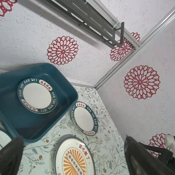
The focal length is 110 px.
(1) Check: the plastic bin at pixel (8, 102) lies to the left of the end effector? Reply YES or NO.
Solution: YES
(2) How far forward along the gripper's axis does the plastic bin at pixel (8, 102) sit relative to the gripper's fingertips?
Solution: 26.5 cm
